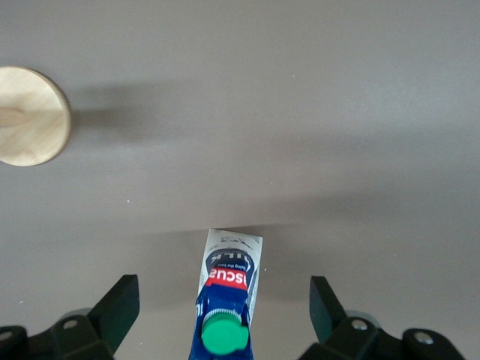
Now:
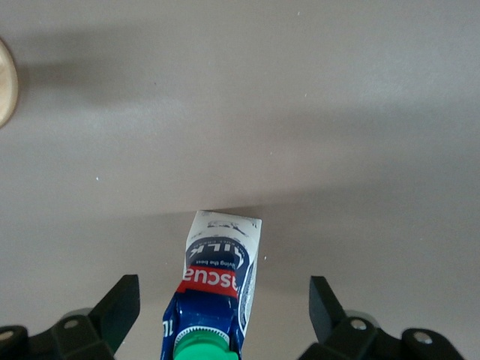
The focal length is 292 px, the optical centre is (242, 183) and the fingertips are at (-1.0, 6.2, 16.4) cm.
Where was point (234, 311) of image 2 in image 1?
[245, 300]
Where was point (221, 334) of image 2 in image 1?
[236, 315]
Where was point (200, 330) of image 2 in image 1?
[222, 311]
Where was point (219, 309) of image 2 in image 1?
[235, 297]
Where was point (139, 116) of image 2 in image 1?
[166, 152]
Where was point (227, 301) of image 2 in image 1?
[241, 292]
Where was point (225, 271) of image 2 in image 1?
[238, 271]
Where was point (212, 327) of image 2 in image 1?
[230, 309]
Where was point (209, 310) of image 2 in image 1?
[228, 298]
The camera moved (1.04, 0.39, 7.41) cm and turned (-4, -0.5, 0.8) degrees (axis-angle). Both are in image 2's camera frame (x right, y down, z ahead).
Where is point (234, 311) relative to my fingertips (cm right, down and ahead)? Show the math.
In image 1: (245, 300)
Lens distortion: small
Corrected for the turn = (245, 300) rotated by (4, 0.5, -0.8) degrees = (249, 277)
Disparity in y = 277 − 311 = -34 px
Pixels from centre = 277 − 183 = 94 px
Depth = (focal length × move down − pixels from centre × move ahead) / disparity = (292 × 0.39 − 94 × 7.41) / (-34) = (113.88 − 696.54) / (-34) = -582.66 / (-34) = 17.1 cm
Right of the camera = (x − centre x) × depth / focal length = (234 − 242) × 17.1 / 292 = -0.5 cm
Down from the camera = (y − centre y) × depth / focal length = (311 − 183) × 17.1 / 292 = 7.5 cm
Offset = (right, down, depth) − fingertips = (-0.5, 7.5, 17.1) − (-1.0, 6.2, 16.4) = (0.5, 1.3, 0.7) cm
Would the fingertips close on that exact spot? maybe
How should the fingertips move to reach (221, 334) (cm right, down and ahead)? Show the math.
In image 1: (236, 315)
Lens distortion: small
Corrected for the turn = (236, 315) rotated by (4, 0.5, -0.8) degrees = (240, 291)
Disparity in y = 291 − 334 = -43 px
Pixels from centre = 291 − 183 = 108 px
Depth = (focal length × move down − pixels from centre × move ahead) / disparity = (292 × 0.39 − 108 × 7.41) / (-43) = (113.88 − 800.28) / (-43) = -686.4 / (-43) = 16.0 cm
Right of the camera = (x − centre x) × depth / focal length = (221 − 242) × 16.0 / 292 = -1.2 cm
Down from the camera = (y − centre y) × depth / focal length = (334 − 183) × 16.0 / 292 = 8.3 cm
Offset = (right, down, depth) − fingertips = (-1.2, 8.3, 16.0) − (-1.0, 6.2, 16.4) = (-0.2, 2.1, -0.4) cm
Would the fingertips close on that exact spot? no
